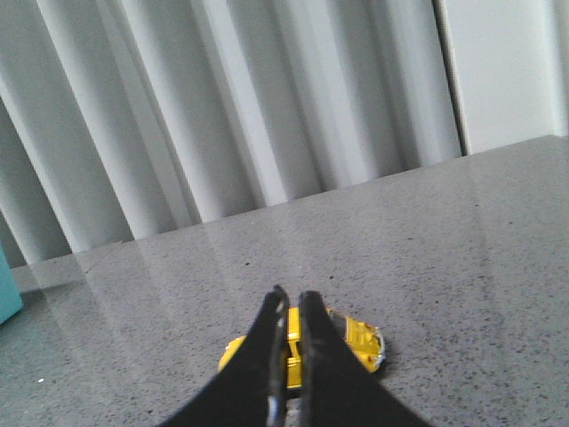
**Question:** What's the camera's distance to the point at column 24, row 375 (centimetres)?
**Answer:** 39.0cm

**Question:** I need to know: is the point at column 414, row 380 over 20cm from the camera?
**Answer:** Yep

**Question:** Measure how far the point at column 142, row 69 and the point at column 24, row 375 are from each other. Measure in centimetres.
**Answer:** 45.1cm

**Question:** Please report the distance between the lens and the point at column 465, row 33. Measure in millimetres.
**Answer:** 584mm

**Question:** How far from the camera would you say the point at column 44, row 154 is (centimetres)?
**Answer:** 70.3cm

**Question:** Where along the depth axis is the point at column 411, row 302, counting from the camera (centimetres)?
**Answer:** 32.4cm

